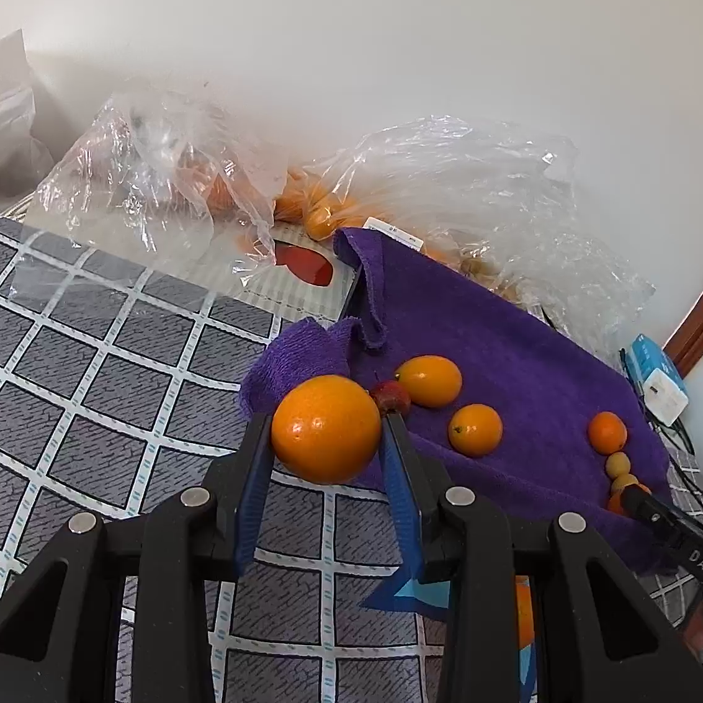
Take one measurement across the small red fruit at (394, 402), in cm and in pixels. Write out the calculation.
Physical size: about 2.2 cm
Endpoints: (382, 381), (402, 416)
Size in pixels = sqrt((402 - 382)^2 + (416 - 381)^2) = 40 px
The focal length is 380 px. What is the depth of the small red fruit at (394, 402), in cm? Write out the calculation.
Distance from the camera = focal length * physical size / size in pixels = 380 * 2.2 / 40 = 20.9 cm
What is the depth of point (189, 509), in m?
0.071
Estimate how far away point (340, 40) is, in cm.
31.9
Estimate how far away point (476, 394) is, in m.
0.256
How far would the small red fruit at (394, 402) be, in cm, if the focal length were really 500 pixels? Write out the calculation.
Distance from the camera = focal length * physical size / size in pixels = 500 * 2.2 / 40 = 27.5 cm
